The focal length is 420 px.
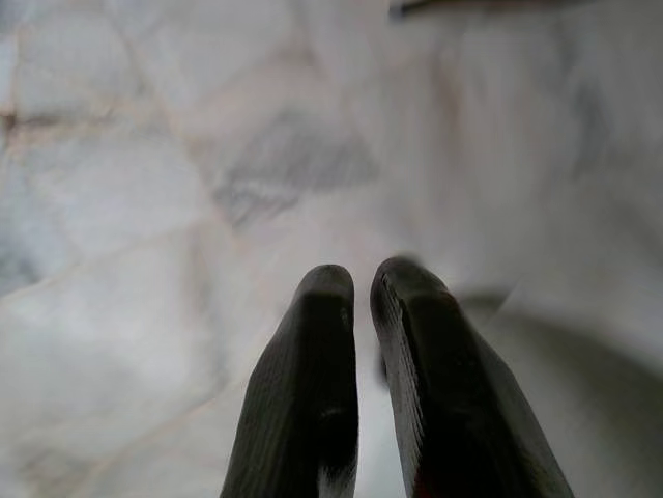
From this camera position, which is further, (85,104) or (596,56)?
(596,56)

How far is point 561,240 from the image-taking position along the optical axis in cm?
82.6

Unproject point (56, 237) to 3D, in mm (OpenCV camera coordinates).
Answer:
(-429, -16, 656)

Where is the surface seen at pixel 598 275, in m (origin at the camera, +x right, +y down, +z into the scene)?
(0.525, 0.055, 0.826)

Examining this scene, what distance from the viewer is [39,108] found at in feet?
2.197

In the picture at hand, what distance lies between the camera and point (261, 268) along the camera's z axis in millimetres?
650

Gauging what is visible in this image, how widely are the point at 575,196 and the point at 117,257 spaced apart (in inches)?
33.11

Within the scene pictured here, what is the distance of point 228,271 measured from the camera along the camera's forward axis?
0.651 m

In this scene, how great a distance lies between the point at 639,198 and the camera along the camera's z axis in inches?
32.84

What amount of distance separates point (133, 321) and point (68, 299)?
10.6 cm

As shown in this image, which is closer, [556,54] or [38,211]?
[38,211]

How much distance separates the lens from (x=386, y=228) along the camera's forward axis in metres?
0.660

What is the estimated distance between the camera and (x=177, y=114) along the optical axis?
2.194ft

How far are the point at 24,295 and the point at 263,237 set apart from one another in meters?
0.380

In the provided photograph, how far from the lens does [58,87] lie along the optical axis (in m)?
0.672

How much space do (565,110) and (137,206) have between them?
80.6cm

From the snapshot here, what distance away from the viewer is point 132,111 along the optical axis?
2.195ft

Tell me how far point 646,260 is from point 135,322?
95.1 centimetres

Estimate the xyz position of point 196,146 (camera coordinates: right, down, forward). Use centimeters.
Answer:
(-21.3, -15.8, 66.4)

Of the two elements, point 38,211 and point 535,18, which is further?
point 535,18

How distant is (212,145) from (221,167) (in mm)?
37
